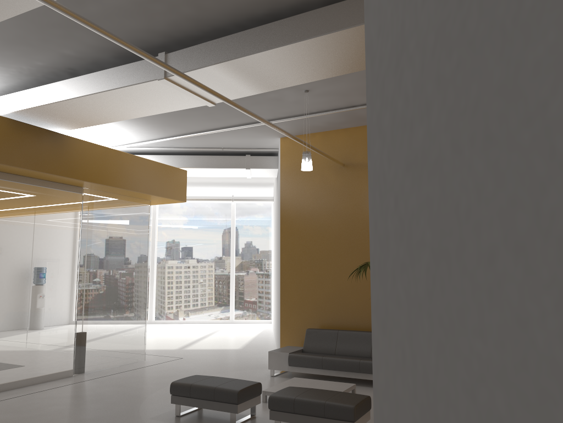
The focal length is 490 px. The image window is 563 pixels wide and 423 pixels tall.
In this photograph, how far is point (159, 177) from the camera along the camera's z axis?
988 cm

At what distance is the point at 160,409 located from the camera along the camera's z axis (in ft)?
20.7

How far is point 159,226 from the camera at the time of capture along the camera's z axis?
17693 millimetres

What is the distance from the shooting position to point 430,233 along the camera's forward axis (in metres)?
1.05

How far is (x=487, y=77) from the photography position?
78 cm

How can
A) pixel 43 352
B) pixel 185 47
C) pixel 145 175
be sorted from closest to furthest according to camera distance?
pixel 185 47, pixel 43 352, pixel 145 175

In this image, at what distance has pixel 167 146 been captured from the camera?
10676 millimetres

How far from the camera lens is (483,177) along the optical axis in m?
0.80

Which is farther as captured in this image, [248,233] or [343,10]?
[248,233]

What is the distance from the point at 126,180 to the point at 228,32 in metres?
4.38

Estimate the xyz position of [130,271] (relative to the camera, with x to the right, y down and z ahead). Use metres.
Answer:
(-3.00, 1.20, 9.69)

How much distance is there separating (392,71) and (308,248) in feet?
26.7

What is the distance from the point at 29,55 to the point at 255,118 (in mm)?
2987

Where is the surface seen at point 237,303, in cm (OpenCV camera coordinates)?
(-158, 328, 1745)

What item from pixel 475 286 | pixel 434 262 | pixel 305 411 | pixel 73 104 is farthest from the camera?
pixel 73 104

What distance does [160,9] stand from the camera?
16.9 ft

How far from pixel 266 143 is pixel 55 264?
475cm

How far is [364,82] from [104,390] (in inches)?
237

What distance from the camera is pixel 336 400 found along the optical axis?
5142 millimetres

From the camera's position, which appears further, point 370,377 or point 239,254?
point 239,254

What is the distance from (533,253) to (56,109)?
24.0 ft

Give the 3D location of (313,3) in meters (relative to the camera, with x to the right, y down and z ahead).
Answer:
(0.33, -2.14, 5.02)

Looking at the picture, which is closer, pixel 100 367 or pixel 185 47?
pixel 185 47
